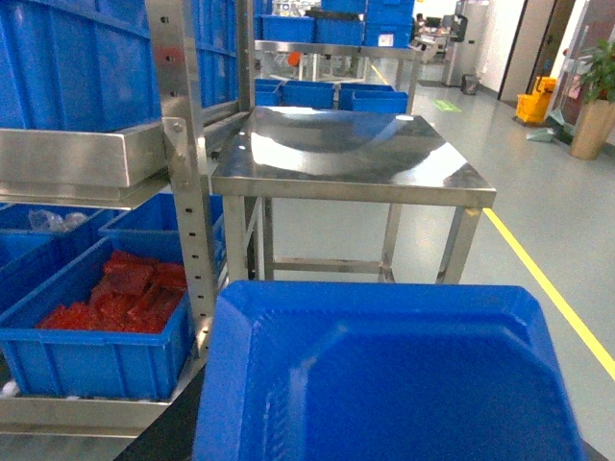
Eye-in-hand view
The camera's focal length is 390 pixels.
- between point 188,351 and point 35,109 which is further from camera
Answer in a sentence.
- Point 188,351 sits farther back.
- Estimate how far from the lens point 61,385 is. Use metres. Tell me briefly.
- 0.799 meters from the camera.
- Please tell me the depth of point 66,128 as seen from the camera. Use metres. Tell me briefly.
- 0.520 meters.
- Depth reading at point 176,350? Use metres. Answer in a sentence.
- It's about 0.818 meters away.
